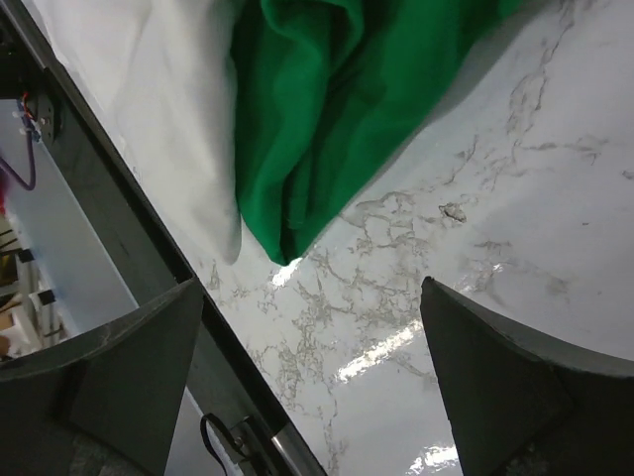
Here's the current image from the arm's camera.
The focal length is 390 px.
Input: Using depth, how far is point x=395, y=439 from point x=485, y=346 in inches? Digits only.
Output: 7.0
Input: Using depth, how far is point x=533, y=333 from point x=540, y=352 in inches? Digits only.
Output: 0.6
Input: Using depth, how far is point x=402, y=326 from point x=192, y=97 in inches? Digits only.
Output: 6.0
Input: From the camera, how far is point x=533, y=333 in inches? Digits only.
Output: 3.7
Input: Which object lies further away from the lens, point x=485, y=346 or point x=192, y=97?
Output: point x=192, y=97
Input: Along the viewing direction, how far away is point x=395, y=439 in inches? Digits only.
Output: 9.5
Input: Depth ordering question: point x=402, y=326 in front of point x=521, y=100 relative to the camera?
Output: No
